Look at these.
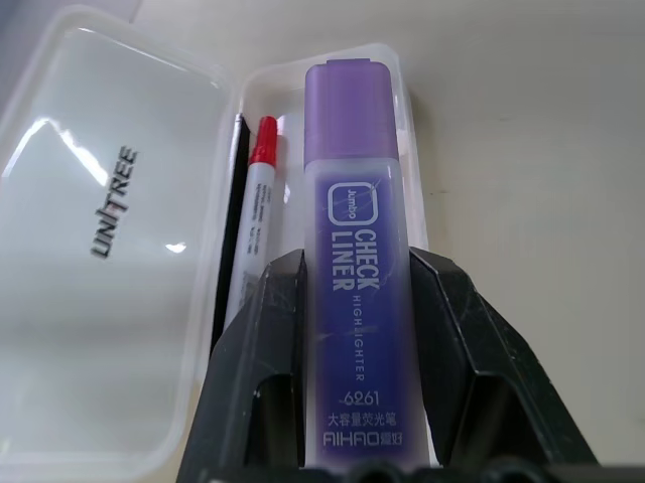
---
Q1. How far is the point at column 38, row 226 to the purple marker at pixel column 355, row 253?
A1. 5.1 inches

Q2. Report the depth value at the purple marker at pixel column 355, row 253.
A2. 3.4 inches

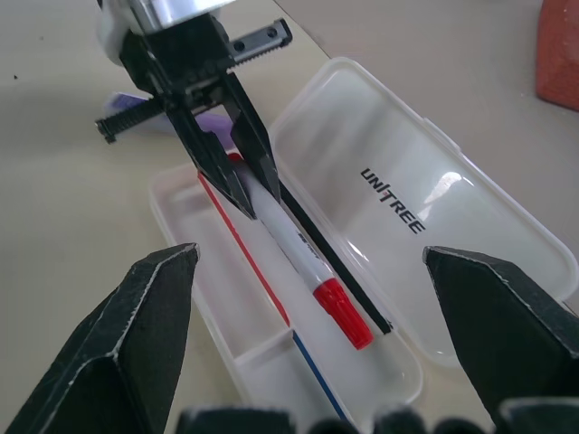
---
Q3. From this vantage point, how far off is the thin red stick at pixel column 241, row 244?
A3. 9.3 inches

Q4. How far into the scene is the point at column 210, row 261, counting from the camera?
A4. 9.0 inches

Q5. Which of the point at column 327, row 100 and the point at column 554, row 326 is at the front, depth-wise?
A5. the point at column 554, row 326

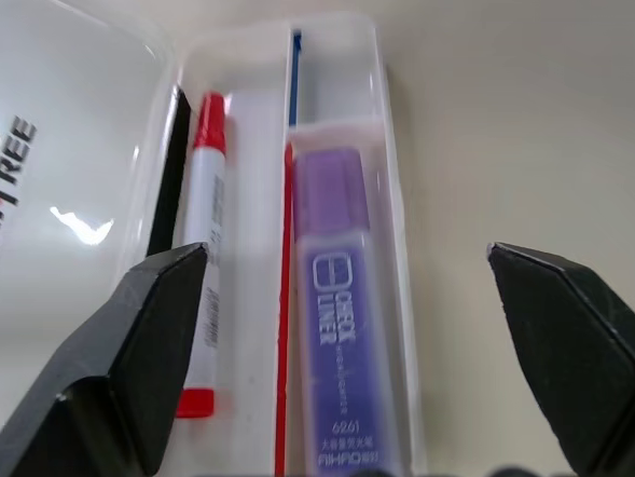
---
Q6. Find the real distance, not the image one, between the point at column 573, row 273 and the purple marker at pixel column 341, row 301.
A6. 2.7 inches

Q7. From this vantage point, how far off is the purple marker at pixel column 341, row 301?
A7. 5.2 inches

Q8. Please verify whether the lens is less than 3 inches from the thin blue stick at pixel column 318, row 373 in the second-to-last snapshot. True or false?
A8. false

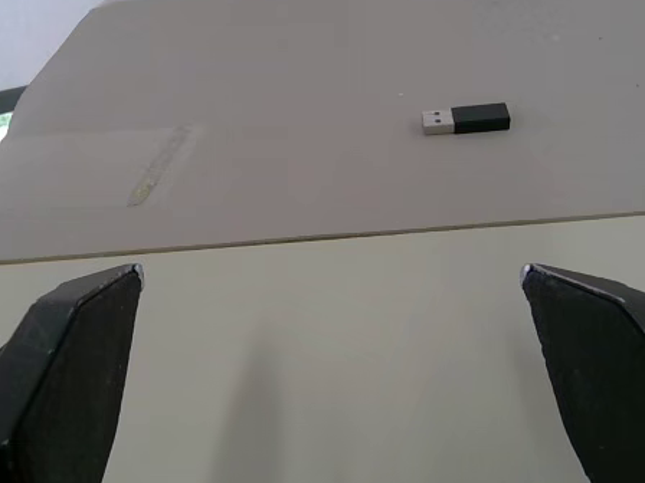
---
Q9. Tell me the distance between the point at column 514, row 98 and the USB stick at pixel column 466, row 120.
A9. 1.3 inches

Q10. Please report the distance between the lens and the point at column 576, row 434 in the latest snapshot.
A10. 3.5 inches

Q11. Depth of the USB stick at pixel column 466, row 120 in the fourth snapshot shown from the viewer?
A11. 9.2 inches

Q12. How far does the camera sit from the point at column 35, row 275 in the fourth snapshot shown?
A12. 8.2 inches

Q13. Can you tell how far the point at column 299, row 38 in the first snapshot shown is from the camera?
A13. 9.6 inches

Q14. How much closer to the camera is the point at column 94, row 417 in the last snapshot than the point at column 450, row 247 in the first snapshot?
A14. 3.6 inches

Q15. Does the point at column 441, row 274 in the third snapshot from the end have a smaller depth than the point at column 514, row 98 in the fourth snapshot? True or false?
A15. true

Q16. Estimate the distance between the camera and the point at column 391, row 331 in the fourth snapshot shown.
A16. 6.5 inches

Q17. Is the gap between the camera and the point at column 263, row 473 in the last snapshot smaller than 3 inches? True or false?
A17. false

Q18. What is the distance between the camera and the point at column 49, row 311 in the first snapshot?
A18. 5.5 inches

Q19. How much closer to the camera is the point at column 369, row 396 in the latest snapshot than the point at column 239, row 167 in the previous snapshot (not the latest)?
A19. 0.9 inches

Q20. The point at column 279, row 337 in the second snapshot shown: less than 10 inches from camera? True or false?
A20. true

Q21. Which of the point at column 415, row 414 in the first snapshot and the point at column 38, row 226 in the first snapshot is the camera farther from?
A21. the point at column 38, row 226 in the first snapshot

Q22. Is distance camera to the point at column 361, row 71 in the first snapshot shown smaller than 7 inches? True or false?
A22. true

